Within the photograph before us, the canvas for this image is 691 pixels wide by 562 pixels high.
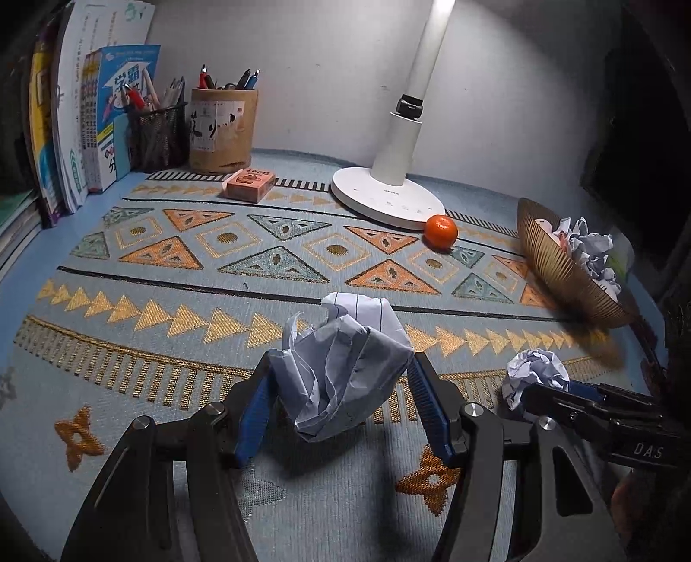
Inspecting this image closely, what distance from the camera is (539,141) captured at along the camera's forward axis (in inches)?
13.98

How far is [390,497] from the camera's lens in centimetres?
10.1

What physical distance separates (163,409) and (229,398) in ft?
0.22

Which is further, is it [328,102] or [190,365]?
[328,102]

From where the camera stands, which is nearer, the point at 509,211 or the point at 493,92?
the point at 493,92

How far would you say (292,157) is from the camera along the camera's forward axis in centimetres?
38.2

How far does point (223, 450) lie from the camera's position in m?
0.06

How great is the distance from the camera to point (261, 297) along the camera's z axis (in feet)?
0.58

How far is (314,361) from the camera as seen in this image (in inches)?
3.99

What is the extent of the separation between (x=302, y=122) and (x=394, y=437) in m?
0.41

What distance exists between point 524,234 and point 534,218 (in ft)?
0.36

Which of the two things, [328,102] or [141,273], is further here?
[328,102]

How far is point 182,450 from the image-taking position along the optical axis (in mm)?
58

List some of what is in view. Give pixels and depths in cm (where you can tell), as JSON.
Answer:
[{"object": "ribbed golden bowl", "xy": [557, 268], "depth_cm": 22.6}, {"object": "white desk lamp", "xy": [389, 199], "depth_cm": 30.8}, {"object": "large crumpled lined paper", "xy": [346, 363], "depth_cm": 9.7}, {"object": "bamboo pen holder", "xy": [223, 130], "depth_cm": 26.6}, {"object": "tangerine", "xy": [441, 231], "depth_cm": 26.3}, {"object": "mesh pen cup", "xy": [158, 136]}]

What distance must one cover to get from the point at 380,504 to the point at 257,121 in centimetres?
46.2

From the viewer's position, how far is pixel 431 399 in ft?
0.27

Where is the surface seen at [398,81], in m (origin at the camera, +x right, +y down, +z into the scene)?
(0.085, -0.313, 0.306)

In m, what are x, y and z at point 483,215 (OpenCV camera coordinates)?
(0.252, -0.131, 0.415)
